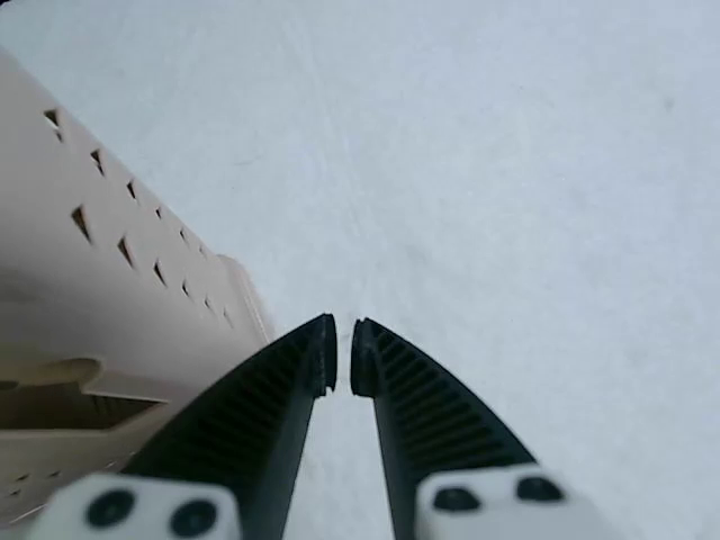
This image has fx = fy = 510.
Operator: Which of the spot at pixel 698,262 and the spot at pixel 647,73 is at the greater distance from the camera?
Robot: spot at pixel 647,73
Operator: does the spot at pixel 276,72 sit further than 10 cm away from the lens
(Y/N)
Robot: Y.
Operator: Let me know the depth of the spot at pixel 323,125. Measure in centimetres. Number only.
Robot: 25.4
